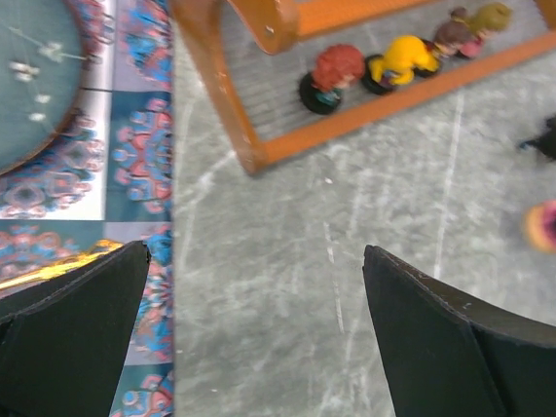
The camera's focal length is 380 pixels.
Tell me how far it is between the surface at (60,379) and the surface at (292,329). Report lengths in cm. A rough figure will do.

In the real scene, the surface at (60,379) and the surface at (292,329) are separated by 28 cm, point to point.

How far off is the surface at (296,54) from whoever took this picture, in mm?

The range from the camera to the surface at (296,54) is 394 mm.

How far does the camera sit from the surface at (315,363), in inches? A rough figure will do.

Measured from the camera, the surface at (315,363) is 14 in away.

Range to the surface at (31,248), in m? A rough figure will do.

Measured from the camera, the surface at (31,248) is 0.29 m away.

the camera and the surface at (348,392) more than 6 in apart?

yes

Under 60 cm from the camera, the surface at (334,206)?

yes

